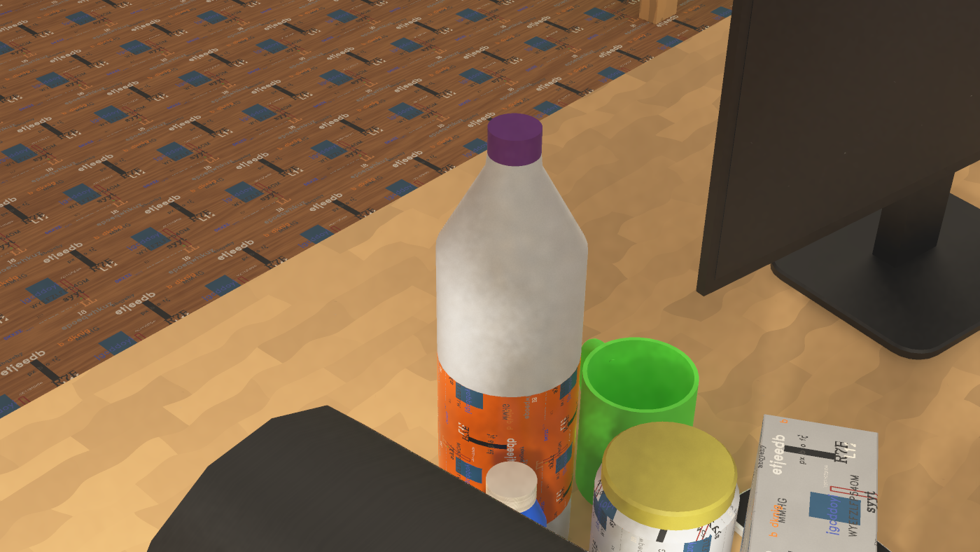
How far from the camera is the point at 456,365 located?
0.795 metres

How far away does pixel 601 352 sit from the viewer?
3.030 ft

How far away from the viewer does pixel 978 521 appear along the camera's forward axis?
36.56 inches

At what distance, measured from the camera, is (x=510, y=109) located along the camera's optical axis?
110.33 inches

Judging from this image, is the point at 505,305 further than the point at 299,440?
Yes

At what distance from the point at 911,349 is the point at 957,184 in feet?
0.923

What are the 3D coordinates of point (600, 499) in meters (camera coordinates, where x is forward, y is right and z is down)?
(0.804, 0.065, 0.132)

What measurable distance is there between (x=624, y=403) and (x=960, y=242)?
1.321ft

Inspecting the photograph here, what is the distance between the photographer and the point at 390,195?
2534mm

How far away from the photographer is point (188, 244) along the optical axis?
2.396 metres

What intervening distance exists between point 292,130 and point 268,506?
95.47 inches

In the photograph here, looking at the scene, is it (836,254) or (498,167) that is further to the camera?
(836,254)

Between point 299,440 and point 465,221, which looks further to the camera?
point 465,221

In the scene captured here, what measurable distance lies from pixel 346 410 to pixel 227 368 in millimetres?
108

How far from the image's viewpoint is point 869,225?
47.35 inches

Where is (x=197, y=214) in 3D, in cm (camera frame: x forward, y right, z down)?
(247.3, -53.4, -11.2)

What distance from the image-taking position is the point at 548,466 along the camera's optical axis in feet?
2.743

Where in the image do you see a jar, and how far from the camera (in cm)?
(664, 492), 78.3 cm
